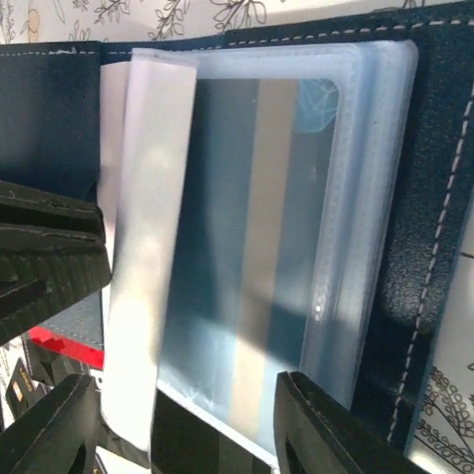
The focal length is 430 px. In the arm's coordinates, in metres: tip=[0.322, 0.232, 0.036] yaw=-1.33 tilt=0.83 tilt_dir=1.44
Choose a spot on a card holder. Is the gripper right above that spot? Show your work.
Card holder: pixel (461, 34)
Going straight down, the gripper lands at: (235, 373)
Error right in the picture ~ 0.041 m
Error up in the picture ~ 0.070 m
Picture right, in the arm's axes = (cos(yaw), sin(yaw)) = (cos(-1.33), sin(-1.33)) = (0.238, -0.971)
Picture up, in the arm's axes = (-sin(yaw), cos(yaw)) = (0.971, 0.238)
Move = error right * picture right + error up * picture up = 0.041 * (0.238, -0.971) + 0.070 * (0.971, 0.238) = (0.078, -0.023) m
Goal = tip + move = (0.322, 0.232) + (0.078, -0.023) = (0.400, 0.209) m
Length of the move = sqrt(0.078**2 + (-0.023)**2) = 0.081 m
Lined up (within 0.02 m)? 0.081 >= 0.02, so no
